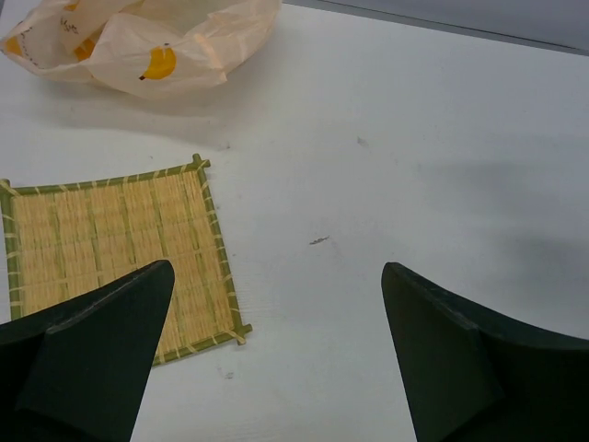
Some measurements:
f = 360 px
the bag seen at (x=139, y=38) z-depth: 15.0 in
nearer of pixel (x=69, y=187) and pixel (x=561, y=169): Pixel (x=69, y=187)
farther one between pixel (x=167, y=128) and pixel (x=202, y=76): Pixel (x=167, y=128)
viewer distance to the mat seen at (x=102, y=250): 15.2 in
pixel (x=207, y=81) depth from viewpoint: 14.7 in
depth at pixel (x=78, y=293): 14.3 in
